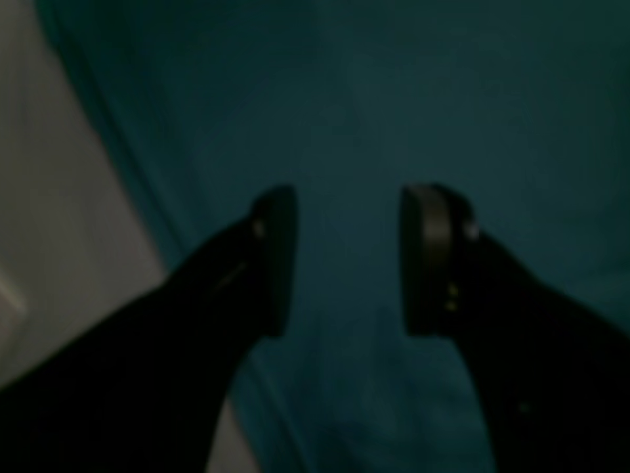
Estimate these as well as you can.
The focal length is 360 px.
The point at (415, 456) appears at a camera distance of 23.9 cm.
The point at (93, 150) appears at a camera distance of 26.8 cm.
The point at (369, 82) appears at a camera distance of 19.3 cm.
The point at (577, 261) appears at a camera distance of 17.6 cm.
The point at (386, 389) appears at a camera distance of 23.4 cm.
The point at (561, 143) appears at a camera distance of 16.6 cm.
